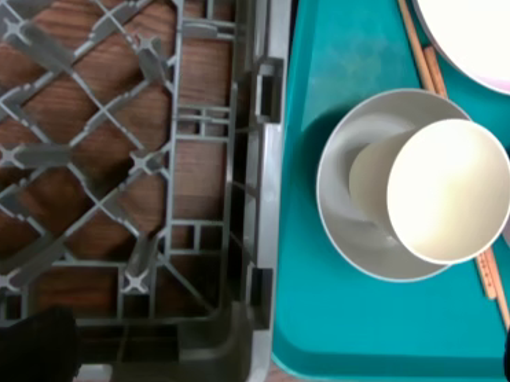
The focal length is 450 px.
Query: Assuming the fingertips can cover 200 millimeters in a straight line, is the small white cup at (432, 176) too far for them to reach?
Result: No.
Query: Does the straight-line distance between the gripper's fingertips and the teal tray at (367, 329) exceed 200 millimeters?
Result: Yes.
